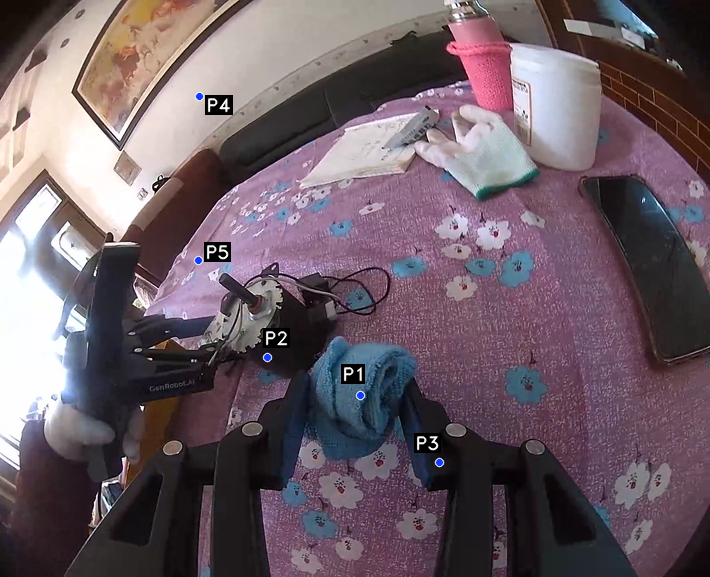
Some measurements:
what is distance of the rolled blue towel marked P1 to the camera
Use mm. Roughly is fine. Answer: 92 mm
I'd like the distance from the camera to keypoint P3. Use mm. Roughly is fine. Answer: 64 mm
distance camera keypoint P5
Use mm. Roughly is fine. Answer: 475 mm
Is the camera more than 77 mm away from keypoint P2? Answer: yes
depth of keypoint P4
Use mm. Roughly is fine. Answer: 1198 mm
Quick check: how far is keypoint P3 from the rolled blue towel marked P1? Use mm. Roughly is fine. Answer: 37 mm
